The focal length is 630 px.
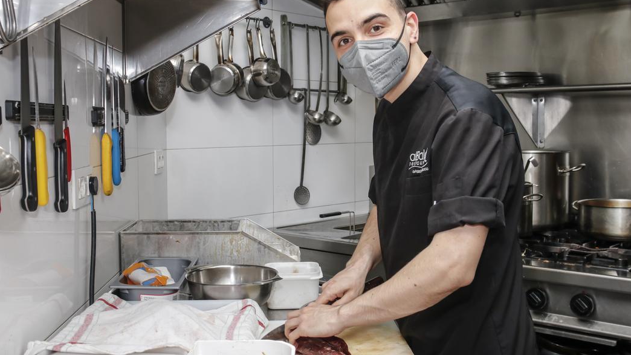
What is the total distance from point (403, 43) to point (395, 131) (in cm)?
23

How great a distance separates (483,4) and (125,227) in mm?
1864

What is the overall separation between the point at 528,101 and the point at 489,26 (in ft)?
1.45

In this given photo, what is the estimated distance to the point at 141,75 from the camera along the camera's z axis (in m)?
2.00

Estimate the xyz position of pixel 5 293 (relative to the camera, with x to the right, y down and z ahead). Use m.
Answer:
(-0.54, 0.20, 1.09)

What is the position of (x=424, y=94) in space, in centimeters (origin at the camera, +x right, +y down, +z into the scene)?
(25, -19, 143)

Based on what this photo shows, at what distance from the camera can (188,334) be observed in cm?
122

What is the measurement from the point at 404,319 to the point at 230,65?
163 cm

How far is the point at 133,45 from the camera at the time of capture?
77.4 inches

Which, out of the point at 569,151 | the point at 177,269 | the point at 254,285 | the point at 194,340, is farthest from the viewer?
the point at 569,151

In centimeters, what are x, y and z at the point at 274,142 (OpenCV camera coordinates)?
(-20, -17, 306)

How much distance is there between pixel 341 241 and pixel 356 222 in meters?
0.59

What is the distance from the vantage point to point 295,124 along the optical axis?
3.14 m

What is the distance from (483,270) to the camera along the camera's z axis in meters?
1.37

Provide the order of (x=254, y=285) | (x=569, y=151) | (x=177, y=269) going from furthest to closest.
1. (x=569, y=151)
2. (x=177, y=269)
3. (x=254, y=285)

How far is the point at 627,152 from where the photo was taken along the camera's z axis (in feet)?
8.48

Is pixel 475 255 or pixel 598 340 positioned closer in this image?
pixel 475 255

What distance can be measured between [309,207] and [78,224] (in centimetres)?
178

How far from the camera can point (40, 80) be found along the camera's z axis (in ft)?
4.19

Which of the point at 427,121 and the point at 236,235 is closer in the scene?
the point at 427,121

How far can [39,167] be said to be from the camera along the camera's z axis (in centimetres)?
117

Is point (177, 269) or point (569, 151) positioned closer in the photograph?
point (177, 269)

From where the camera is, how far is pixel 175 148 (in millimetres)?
2739
